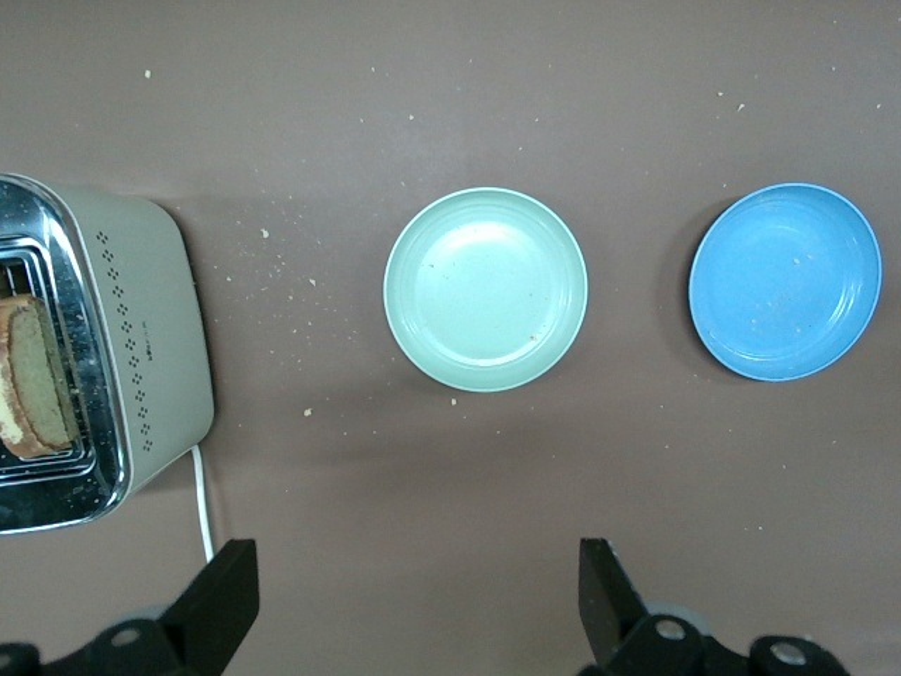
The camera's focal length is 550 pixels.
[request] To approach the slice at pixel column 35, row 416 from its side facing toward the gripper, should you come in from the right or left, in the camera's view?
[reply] right
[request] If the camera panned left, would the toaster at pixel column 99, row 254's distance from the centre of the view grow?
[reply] no
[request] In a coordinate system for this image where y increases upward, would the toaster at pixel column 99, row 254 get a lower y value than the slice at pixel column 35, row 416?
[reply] no
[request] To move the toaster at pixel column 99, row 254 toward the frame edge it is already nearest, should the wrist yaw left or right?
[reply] right
